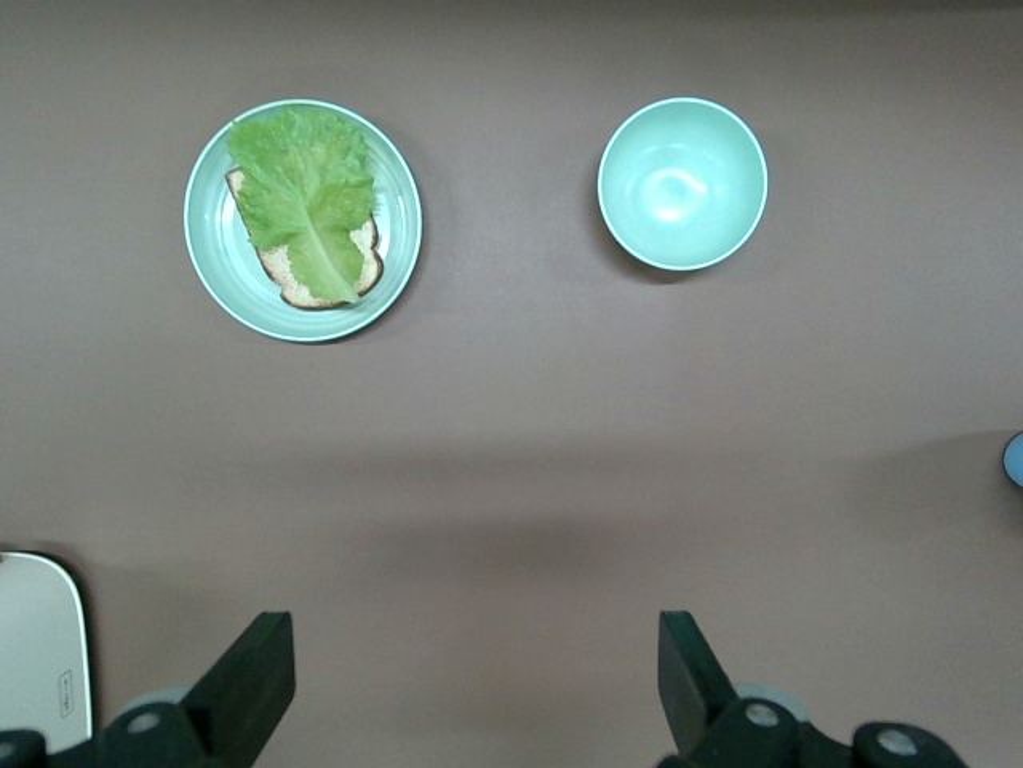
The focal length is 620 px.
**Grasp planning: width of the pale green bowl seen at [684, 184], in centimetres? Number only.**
14

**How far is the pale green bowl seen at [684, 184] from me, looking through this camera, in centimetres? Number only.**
53

